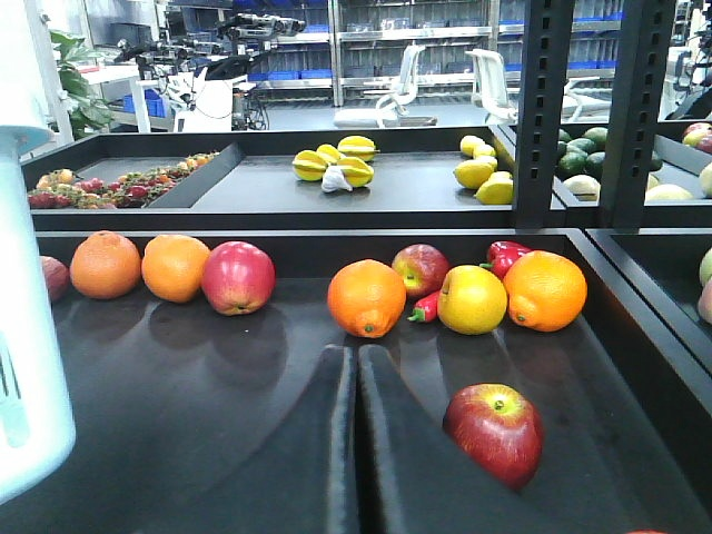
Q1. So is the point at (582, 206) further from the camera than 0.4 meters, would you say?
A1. Yep

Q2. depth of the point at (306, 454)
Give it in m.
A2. 0.075 meters

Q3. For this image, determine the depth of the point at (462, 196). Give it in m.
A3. 1.187 meters

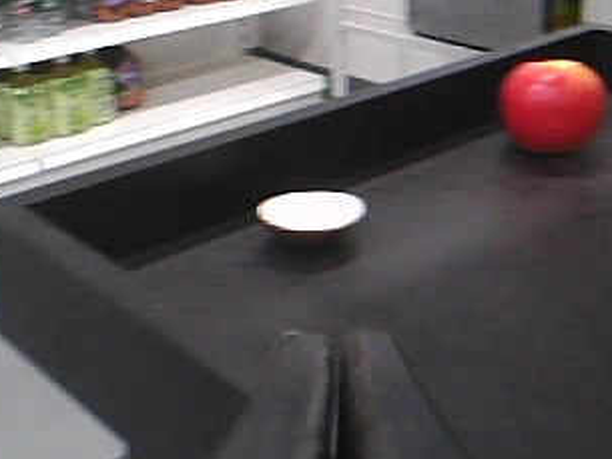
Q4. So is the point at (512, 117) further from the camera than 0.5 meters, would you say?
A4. Yep

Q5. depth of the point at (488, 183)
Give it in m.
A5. 0.896 meters

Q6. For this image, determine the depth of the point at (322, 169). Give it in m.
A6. 0.895 meters

